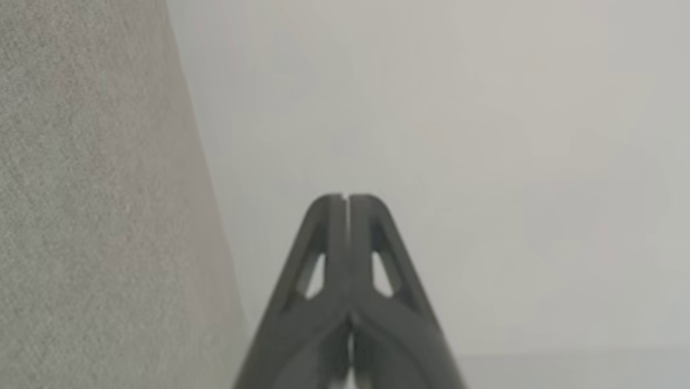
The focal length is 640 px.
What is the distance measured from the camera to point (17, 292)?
209 millimetres

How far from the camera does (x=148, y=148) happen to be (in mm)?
304

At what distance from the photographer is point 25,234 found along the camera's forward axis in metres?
0.213

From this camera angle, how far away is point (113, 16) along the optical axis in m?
0.274

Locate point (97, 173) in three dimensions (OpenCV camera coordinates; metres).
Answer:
(-0.100, -0.009, 0.257)

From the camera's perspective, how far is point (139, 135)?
296 millimetres

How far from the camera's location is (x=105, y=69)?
0.872 ft

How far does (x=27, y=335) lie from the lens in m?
0.214

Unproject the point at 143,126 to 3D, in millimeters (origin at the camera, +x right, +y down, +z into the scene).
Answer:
(-96, -33, 299)

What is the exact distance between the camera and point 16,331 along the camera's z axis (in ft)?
0.686

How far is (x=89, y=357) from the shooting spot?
0.821ft

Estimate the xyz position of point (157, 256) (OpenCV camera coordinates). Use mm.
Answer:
(-90, 28, 309)
